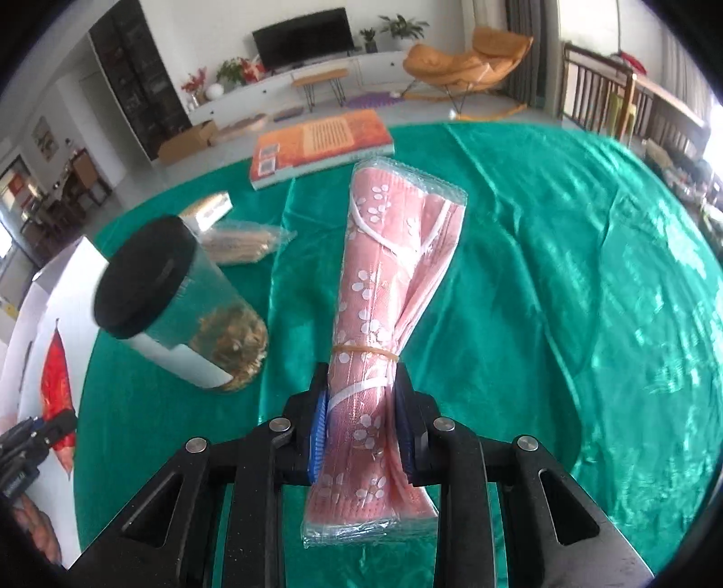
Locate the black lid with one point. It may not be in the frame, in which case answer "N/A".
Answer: (144, 275)
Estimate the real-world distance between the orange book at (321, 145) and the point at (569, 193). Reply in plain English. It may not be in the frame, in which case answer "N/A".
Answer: Straight-line distance, the orange book at (321, 145) to the point at (569, 193): 13.3 in.
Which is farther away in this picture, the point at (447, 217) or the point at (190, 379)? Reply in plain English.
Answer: Looking at the point at (447, 217) and the point at (190, 379), the one further back is the point at (190, 379).
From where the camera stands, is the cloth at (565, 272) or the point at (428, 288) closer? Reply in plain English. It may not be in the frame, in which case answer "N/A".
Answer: In the comparison between the cloth at (565, 272) and the point at (428, 288), the closer to the camera is the point at (428, 288).
